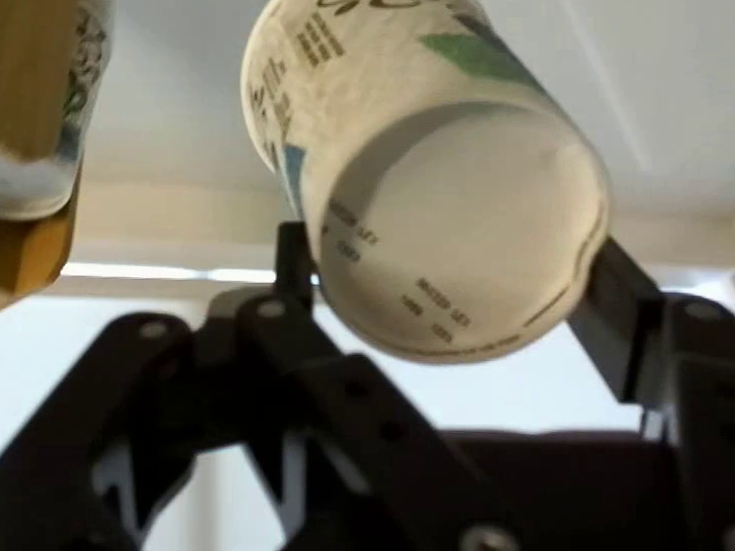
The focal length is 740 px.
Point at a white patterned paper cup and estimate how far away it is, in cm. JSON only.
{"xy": [429, 155], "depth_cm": 14.3}
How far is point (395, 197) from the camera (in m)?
0.147
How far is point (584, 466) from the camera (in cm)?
9.1
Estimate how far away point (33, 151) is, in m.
0.333
